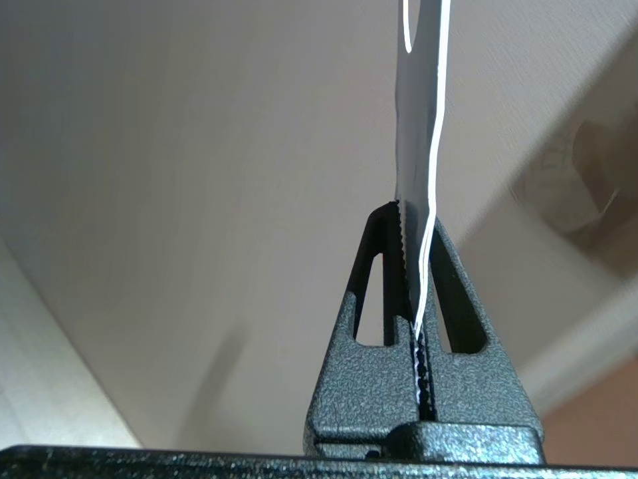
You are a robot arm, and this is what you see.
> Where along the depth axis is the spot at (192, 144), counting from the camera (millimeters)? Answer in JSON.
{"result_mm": 409}
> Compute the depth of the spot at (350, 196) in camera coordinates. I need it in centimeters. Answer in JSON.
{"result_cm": 29.5}
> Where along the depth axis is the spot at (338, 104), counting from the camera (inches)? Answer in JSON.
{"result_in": 11.0}
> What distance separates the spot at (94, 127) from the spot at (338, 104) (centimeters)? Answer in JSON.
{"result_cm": 38.7}
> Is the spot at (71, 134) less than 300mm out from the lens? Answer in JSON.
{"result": false}
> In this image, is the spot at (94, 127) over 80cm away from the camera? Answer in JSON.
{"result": false}
